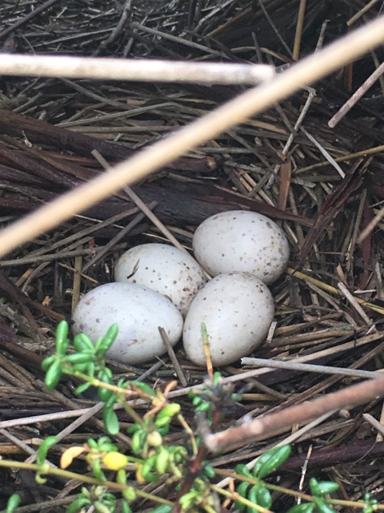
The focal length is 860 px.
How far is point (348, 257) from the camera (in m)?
0.40
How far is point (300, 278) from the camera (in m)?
0.41
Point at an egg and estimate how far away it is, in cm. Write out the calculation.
Pixel: (130, 321)
Edges: (76, 306), (181, 333)
Span in the image = √((181 - 76)² + (333 - 306)²) = 108 px
Physical span ≈ 4.7 cm
Depth = focal length × physical span / span in the image = 860 × 4.7 / 108 = 37.4 cm
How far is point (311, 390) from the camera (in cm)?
35.0
